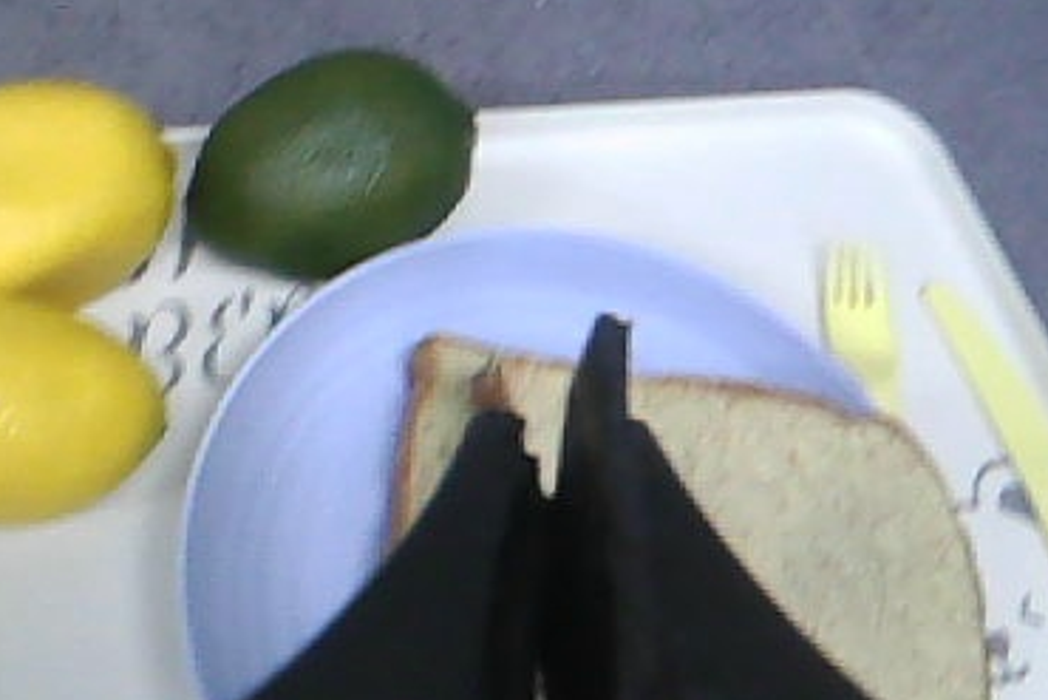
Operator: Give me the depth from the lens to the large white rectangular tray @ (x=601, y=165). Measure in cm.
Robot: 49.4 centimeters
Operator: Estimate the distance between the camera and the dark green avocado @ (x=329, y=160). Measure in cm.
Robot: 38.9 centimeters
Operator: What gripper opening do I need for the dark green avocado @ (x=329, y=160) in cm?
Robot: 5.8 centimeters
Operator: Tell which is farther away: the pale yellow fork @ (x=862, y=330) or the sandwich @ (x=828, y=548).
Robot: the pale yellow fork
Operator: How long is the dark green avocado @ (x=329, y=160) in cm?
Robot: 8.8 centimeters
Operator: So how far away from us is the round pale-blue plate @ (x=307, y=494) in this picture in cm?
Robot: 39.6 centimeters
